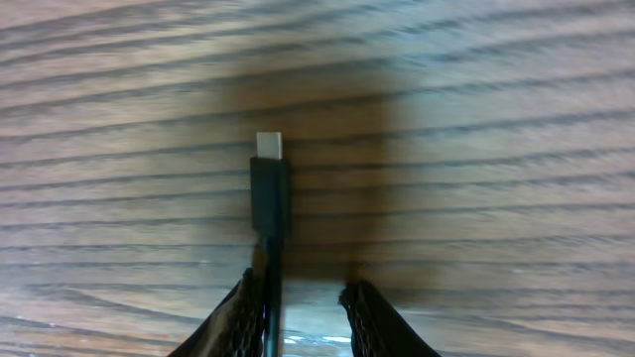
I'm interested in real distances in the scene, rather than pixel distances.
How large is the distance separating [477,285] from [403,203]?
0.03m

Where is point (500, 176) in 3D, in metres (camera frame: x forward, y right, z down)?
(0.088, 0.051, 0.000)

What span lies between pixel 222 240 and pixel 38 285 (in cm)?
6.8

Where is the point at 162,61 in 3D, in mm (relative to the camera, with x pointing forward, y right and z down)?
(88, -42, -32)

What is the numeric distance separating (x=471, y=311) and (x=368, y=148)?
0.195 ft

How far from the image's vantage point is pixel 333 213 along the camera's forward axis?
3.69 inches

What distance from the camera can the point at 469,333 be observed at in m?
0.10

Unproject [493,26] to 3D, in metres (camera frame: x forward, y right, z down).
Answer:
(0.080, 0.045, -0.038)

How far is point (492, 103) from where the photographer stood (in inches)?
3.31

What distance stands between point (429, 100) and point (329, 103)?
0.03 metres

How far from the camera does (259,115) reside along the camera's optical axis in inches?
3.52

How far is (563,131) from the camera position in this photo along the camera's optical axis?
0.276 feet

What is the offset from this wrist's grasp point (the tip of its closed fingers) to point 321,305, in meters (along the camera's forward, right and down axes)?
(0.005, 0.003, 0.005)

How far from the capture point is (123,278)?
0.10m

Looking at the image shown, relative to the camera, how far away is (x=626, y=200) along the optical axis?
8.7cm

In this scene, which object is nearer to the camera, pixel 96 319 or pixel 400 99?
pixel 400 99

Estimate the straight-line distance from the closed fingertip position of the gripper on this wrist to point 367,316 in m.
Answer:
0.02

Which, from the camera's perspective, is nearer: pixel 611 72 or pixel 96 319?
pixel 611 72

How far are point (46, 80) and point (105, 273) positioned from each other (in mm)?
61

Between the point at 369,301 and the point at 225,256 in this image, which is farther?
the point at 225,256

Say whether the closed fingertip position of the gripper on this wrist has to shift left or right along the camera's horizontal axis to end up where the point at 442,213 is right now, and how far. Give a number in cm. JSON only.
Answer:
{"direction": "right", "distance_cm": 3.6}

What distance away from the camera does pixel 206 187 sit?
0.10 metres

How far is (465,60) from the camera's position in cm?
8.2

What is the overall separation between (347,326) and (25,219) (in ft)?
0.36
